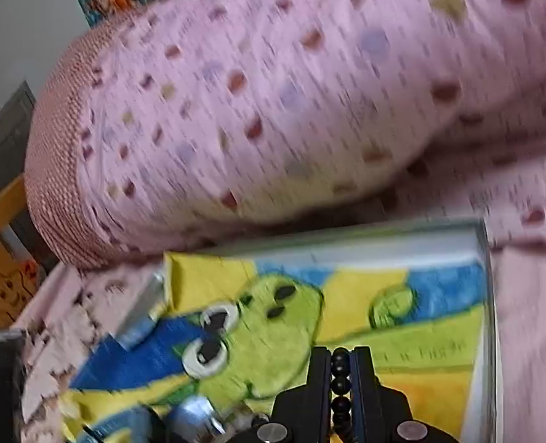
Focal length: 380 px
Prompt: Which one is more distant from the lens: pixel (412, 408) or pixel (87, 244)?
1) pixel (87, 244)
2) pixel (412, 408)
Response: 1)

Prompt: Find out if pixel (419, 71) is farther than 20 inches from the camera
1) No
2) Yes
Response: 1)

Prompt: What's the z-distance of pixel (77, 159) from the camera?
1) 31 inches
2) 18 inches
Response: 2)

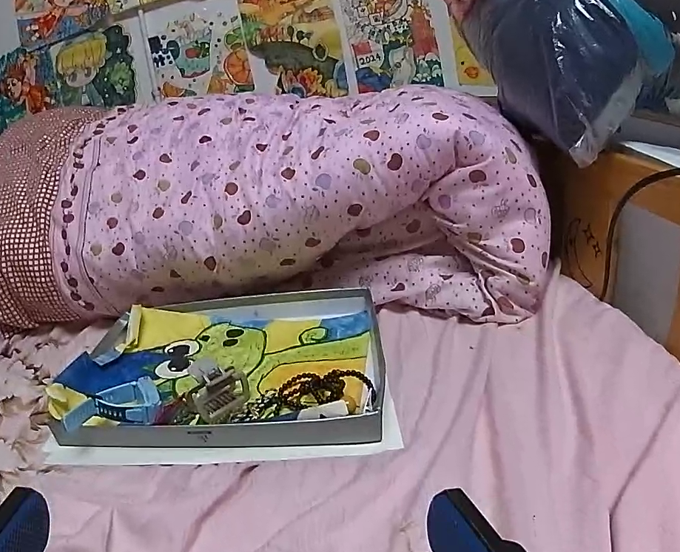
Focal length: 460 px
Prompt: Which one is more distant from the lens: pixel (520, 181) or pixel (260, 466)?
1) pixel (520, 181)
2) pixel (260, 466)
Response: 1)

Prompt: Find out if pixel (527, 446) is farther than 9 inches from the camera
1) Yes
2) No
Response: 1)

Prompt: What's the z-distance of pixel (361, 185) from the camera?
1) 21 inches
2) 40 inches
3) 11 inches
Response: 1)

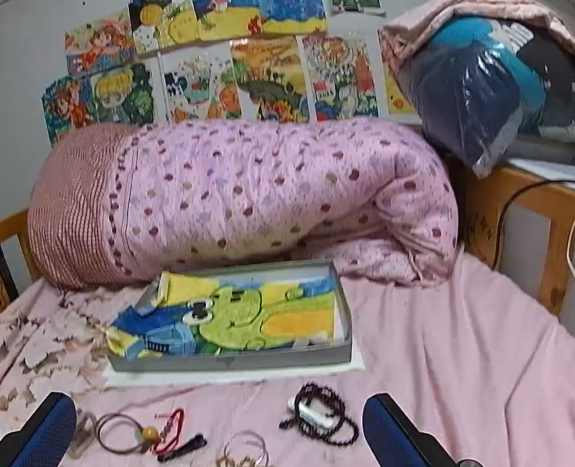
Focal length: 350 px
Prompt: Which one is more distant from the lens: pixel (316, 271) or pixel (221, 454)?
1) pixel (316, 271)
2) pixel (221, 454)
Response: 1)

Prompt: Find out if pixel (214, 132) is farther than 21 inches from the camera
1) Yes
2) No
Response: 1)

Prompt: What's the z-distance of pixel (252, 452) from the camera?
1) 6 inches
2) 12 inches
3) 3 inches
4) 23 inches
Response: 2)

